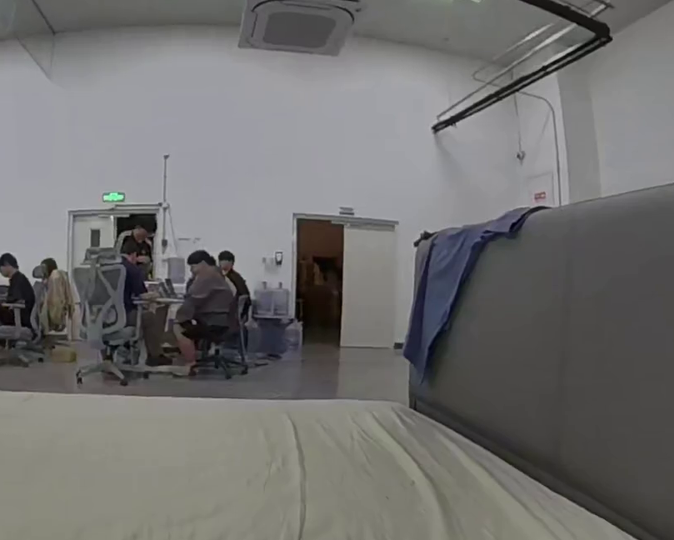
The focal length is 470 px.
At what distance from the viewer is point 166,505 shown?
0.598 metres

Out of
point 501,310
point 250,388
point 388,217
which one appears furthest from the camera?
point 388,217

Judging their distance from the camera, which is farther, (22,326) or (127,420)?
(22,326)

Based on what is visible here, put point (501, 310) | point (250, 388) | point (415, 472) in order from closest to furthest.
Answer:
1. point (415, 472)
2. point (501, 310)
3. point (250, 388)

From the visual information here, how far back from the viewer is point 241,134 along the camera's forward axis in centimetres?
719.8

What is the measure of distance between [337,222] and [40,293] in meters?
4.552

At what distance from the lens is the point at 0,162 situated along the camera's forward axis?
6161 millimetres

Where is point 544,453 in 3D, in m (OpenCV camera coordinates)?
(0.400, 0.313, 0.796)

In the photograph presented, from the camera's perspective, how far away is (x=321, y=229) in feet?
25.026

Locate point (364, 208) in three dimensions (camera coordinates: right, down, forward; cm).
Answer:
(45.7, -97.9, 765.2)

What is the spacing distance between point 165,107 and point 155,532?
7.423 m

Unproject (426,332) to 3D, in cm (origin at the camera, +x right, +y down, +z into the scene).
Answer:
(24.5, 16.1, 126.8)

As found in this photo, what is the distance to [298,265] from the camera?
750.7 cm

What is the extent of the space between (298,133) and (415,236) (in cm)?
246.7

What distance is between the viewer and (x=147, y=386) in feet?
11.981

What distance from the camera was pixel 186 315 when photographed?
4202 millimetres

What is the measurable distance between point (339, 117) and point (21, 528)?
771.4 cm

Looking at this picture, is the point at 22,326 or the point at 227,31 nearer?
the point at 22,326

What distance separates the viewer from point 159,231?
6.810 meters

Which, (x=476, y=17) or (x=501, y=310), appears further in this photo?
(x=476, y=17)

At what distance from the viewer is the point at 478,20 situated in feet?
22.580

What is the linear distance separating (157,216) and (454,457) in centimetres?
669.0

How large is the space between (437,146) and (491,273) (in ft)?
24.373
